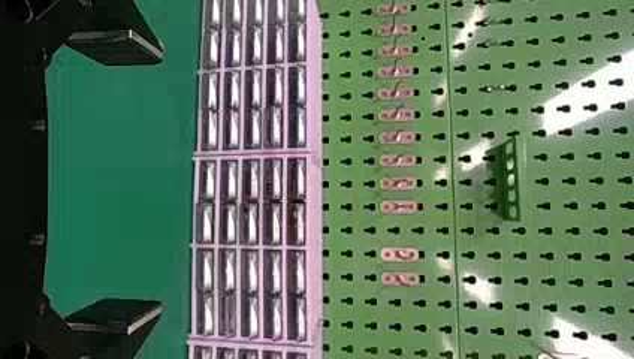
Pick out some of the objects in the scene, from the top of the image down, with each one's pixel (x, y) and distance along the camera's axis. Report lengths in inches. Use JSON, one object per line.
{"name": "small metal part", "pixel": [386, 29], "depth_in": 28.6}
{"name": "small metal part", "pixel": [388, 51], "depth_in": 28.4}
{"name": "small metal part", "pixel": [213, 59], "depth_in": 23.8}
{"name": "small metal part", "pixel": [386, 72], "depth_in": 28.2}
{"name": "small metal part", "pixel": [399, 91], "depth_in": 27.9}
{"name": "small metal part", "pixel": [401, 114], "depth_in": 27.6}
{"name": "small metal part", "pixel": [399, 136], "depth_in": 27.5}
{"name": "small metal part", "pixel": [388, 160], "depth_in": 27.4}
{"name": "small metal part", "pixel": [208, 169], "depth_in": 23.3}
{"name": "small metal part", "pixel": [391, 183], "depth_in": 27.2}
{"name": "small metal part", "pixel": [388, 207], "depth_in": 27.0}
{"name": "small metal part", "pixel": [250, 220], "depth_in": 22.2}
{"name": "green pegboard", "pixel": [497, 222], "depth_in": 25.7}
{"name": "small metal part", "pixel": [388, 255], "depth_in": 26.6}
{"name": "small metal part", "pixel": [205, 258], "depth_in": 22.7}
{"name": "small metal part", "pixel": [229, 262], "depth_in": 22.4}
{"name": "small metal part", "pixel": [389, 278], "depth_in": 26.4}
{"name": "small metal part", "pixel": [207, 301], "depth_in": 22.4}
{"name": "small metal part", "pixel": [301, 319], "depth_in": 21.4}

